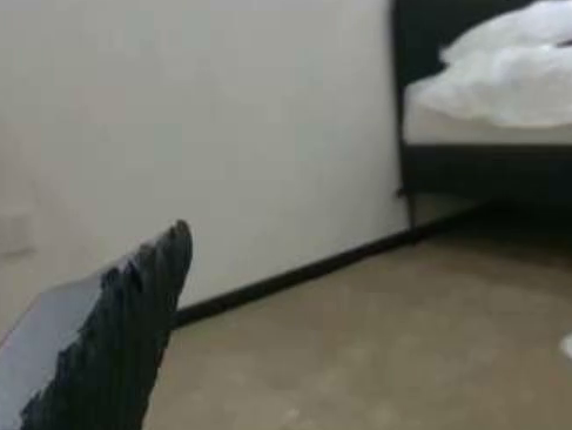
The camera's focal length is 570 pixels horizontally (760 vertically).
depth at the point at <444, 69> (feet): 7.9
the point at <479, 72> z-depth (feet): 6.6
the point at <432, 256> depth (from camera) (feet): 7.3
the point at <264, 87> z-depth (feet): 6.9
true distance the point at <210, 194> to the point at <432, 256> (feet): 2.9
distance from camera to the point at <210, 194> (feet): 6.6
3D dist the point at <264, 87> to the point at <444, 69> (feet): 2.7
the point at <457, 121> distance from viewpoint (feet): 6.8
